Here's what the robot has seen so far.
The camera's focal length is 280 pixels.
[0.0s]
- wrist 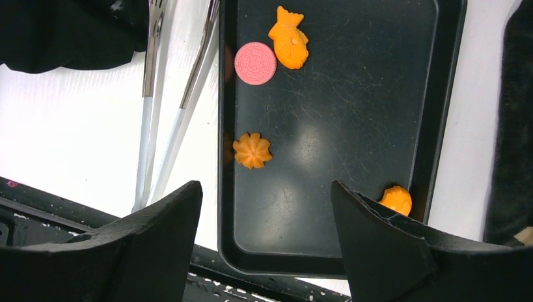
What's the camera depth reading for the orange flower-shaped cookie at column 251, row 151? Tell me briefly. 12.5 in, roughly.
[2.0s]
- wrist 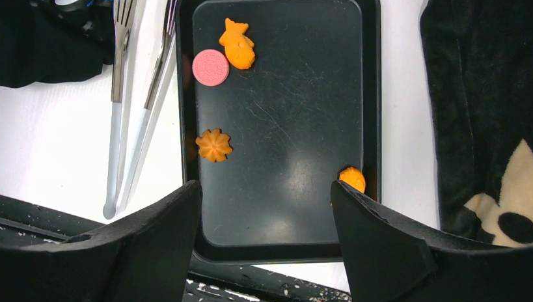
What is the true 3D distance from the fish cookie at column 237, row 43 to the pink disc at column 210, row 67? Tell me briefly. 1.7 in
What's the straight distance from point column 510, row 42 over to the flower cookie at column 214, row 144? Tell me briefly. roughly 12.8 in
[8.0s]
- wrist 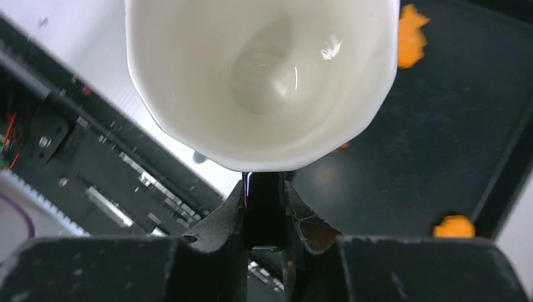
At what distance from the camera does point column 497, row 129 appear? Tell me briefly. 12.0 in, roughly.
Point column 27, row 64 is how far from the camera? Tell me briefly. It's roughly 14.1 in from the lens.
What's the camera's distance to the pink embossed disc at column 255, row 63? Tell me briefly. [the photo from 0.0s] Looks like 11.9 in.
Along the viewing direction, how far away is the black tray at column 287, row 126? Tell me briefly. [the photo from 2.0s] Maybe 14.1 in.
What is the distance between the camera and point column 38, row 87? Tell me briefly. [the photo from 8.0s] The camera is 13.7 in from point column 38, row 87.
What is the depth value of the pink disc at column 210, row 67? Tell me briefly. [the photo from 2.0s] Estimated at 13.7 in.
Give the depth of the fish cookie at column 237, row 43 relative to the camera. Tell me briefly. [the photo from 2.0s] The depth is 13.3 in.
